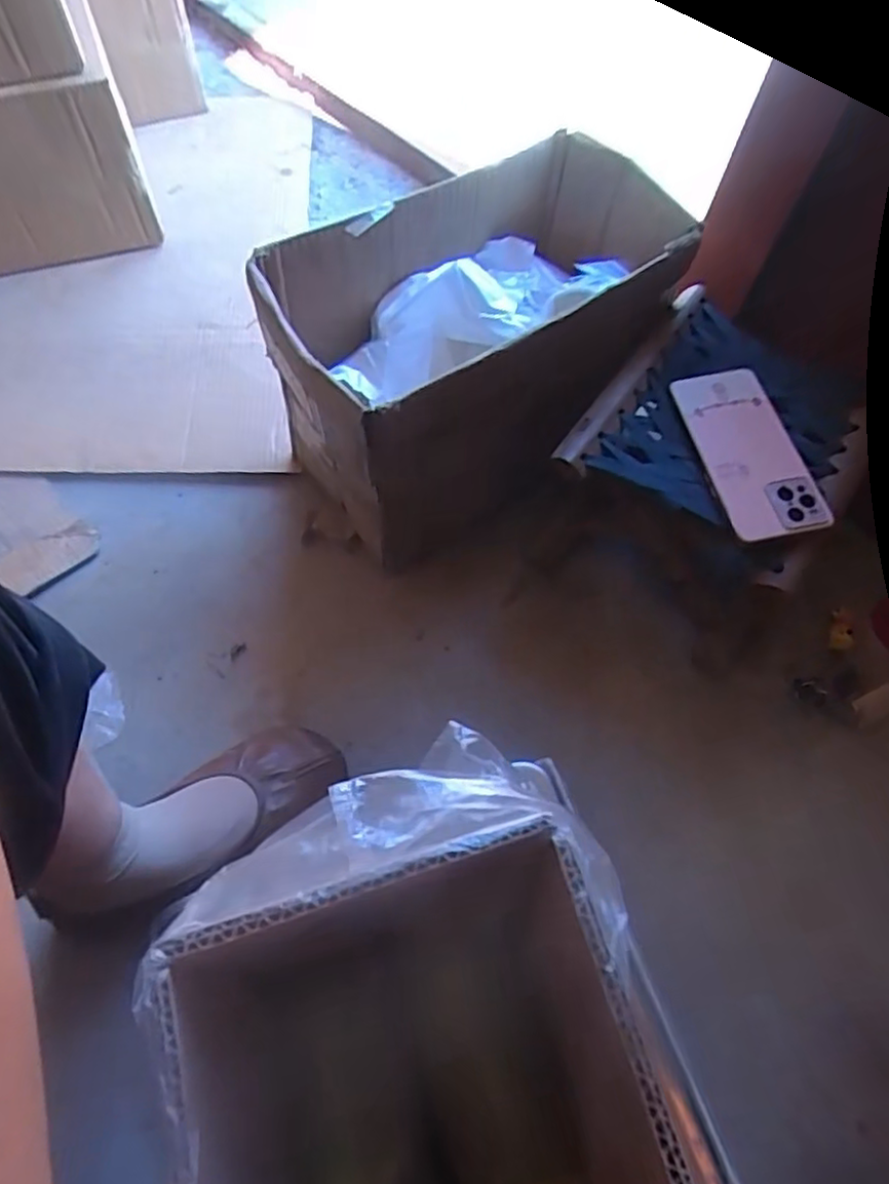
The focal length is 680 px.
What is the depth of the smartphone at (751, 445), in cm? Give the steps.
Opposite edges: (709, 374), (787, 537)
Real span across the line of sight ~ 14.4 cm
Apparent span = sqrt((787 - 709)**2 + (537 - 374)**2) = 181 px
Distance = focal length * real span / apparent span = 680 * 14.4 / 181 = 54.1 cm
